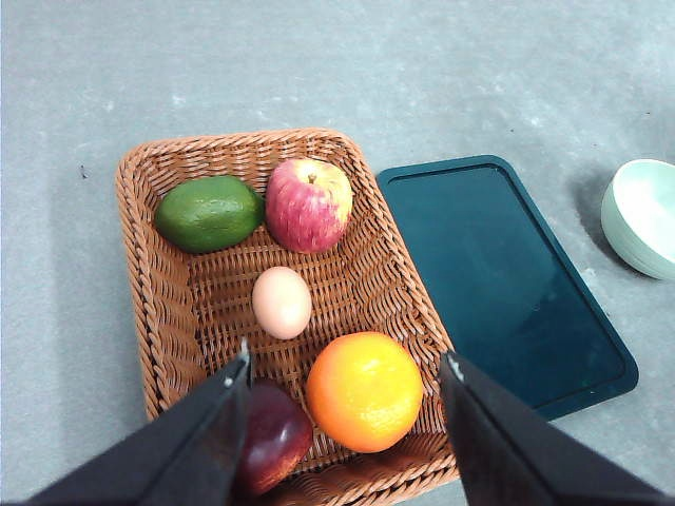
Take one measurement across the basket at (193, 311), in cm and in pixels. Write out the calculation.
Actual span ≈ 19.7 cm
Edges: (139, 340), (429, 301)
Span in pixels = √((429 - 139)² + (340 - 301)²) = 293 px
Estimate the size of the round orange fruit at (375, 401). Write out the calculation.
Actual span ≈ 7.4 cm
Edges: (323, 349), (406, 432)
Span in pixels = √((406 - 323)² + (432 - 349)²) = 117 px
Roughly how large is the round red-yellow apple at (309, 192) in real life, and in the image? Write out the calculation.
Actual span ≈ 7.4 cm
Edges: (309, 159), (309, 252)
Span in pixels = 252 - 159 = 93 px
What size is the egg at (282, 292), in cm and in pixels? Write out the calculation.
Actual span ≈ 5.4 cm
Edges: (282, 267), (282, 338)
Span in pixels = 338 - 267 = 71 px
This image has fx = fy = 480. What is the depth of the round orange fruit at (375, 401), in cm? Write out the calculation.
Distance from the camera = focal length · actual span / span in pixels = 480 · 7.4 / 117 = 30.4 cm
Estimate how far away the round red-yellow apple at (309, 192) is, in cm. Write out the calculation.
Distance from the camera = focal length · actual span / span in pixels = 480 · 7.4 / 93 = 38.2 cm
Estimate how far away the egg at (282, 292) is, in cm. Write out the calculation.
Distance from the camera = focal length · actual span / span in pixels = 480 · 5.4 / 71 = 36.5 cm
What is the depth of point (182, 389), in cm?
30.5
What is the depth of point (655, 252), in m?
0.464
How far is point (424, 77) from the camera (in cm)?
59.9
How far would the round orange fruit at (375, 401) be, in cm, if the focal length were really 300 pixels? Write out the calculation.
Distance from the camera = focal length · actual span / span in pixels = 300 · 7.4 / 117 = 19.0 cm
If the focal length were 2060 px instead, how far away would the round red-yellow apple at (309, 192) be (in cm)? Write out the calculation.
Distance from the camera = focal length · actual span / span in pixels = 2060 · 7.4 / 93 = 163.9 cm
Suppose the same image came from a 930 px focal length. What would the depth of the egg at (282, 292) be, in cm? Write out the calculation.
Distance from the camera = focal length · actual span / span in pixels = 930 · 5.4 / 71 = 70.7 cm
